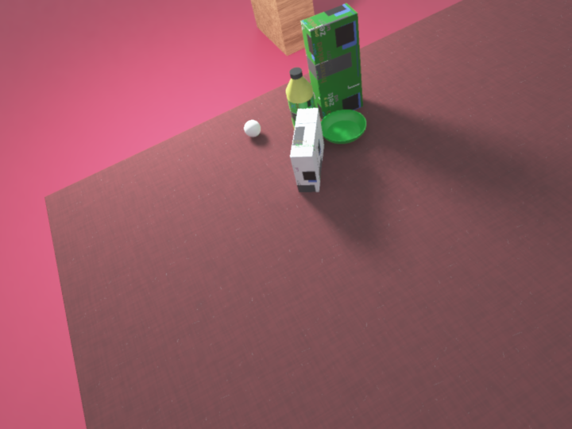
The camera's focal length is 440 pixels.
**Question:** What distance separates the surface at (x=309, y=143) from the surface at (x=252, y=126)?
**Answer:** 24.6 centimeters.

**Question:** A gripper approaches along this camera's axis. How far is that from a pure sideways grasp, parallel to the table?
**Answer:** 51 degrees.

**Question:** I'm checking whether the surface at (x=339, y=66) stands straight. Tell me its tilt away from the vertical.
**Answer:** 0 degrees.

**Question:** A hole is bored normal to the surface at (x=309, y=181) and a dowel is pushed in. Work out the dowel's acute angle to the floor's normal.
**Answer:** 90 degrees.

